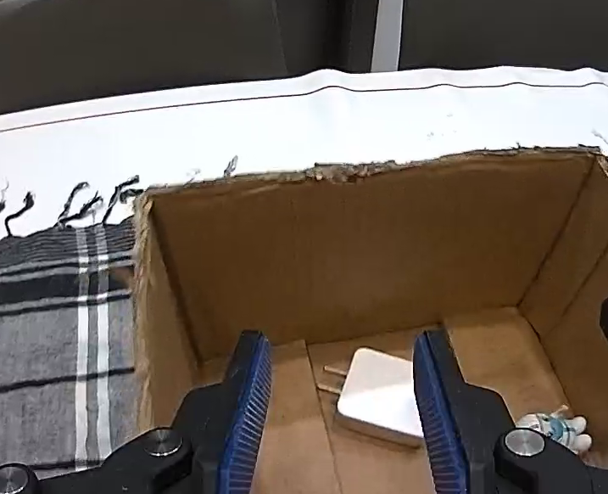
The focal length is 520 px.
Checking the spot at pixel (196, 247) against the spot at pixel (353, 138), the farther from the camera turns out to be the spot at pixel (353, 138).
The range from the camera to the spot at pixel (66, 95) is 0.521 meters.
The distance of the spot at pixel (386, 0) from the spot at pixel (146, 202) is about 1.332 meters.
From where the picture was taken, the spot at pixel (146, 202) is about 0.206 meters away.
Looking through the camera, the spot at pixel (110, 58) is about 0.513 meters away.
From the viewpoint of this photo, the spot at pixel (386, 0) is 1.324 meters away.
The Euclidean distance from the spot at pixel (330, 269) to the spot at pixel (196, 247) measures 0.072 meters.
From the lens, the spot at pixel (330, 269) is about 0.269 meters away.
